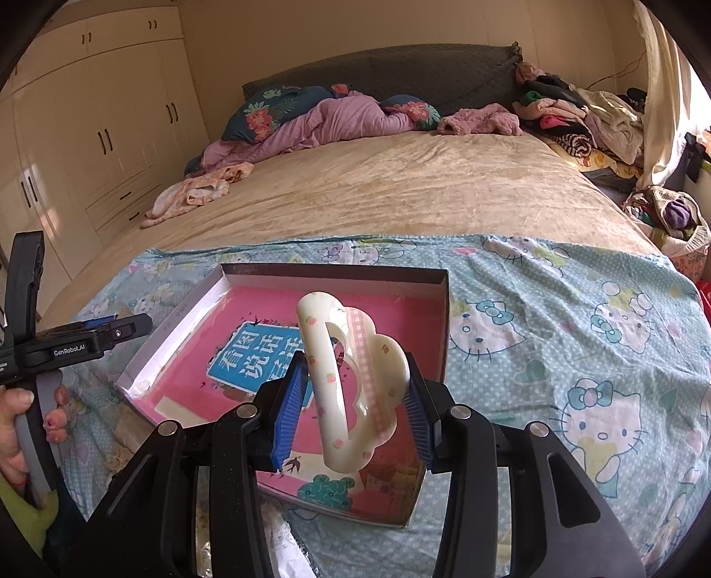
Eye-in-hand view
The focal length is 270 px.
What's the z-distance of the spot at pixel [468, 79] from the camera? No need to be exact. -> approx. 125 cm
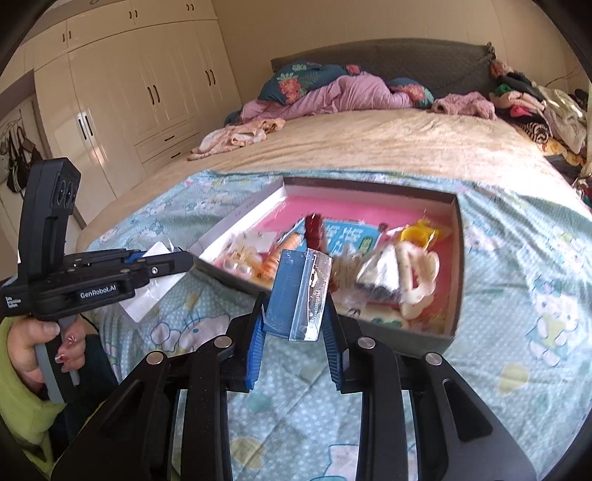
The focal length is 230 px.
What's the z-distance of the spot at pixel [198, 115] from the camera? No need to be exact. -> approx. 213 cm
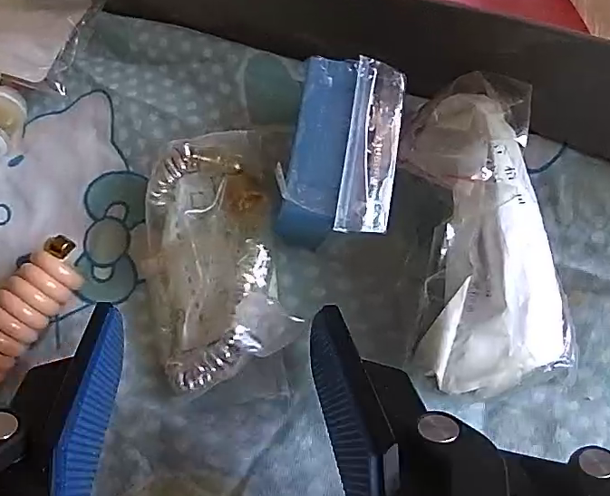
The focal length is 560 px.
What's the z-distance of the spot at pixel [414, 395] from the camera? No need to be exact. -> approx. 9 cm
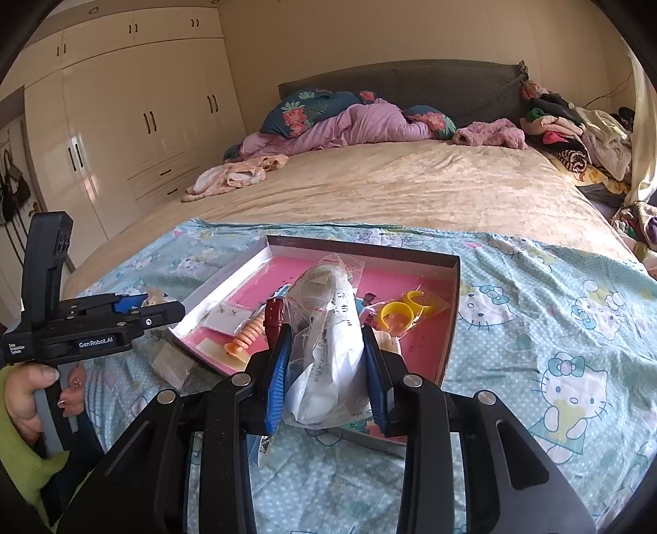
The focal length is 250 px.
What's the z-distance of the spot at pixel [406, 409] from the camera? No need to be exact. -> approx. 7 cm
